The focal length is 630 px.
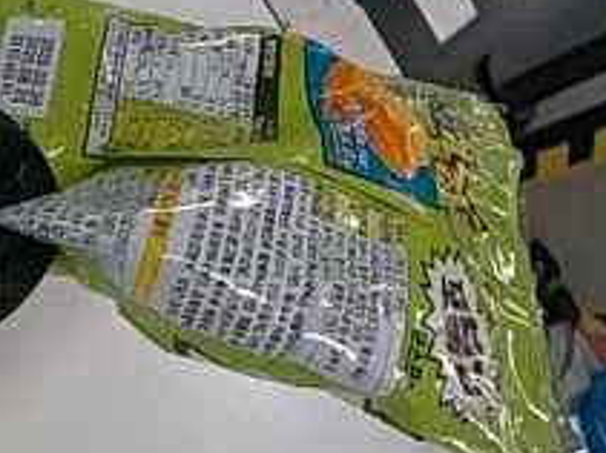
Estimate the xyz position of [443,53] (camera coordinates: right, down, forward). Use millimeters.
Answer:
(492, -620, 2253)

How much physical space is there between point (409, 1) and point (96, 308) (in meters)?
2.05

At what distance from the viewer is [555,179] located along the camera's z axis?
210.6cm

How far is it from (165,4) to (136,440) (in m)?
0.28

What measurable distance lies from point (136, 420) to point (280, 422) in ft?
0.38

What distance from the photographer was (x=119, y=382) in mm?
373

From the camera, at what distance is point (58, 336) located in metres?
0.35

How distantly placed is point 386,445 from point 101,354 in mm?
254

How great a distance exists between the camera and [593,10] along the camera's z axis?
3.50 m

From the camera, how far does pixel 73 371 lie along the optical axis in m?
0.35

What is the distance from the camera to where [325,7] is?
184.4cm

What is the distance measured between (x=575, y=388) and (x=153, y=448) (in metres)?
2.03

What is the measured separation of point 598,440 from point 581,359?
25.8 cm

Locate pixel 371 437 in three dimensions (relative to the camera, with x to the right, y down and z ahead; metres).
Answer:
(0.053, 0.167, 0.503)

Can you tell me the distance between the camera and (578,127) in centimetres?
124.3

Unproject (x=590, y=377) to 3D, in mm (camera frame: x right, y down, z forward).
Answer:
(972, 515, 2230)

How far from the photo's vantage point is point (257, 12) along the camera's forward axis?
1.569 feet

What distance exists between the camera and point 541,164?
6.932 ft
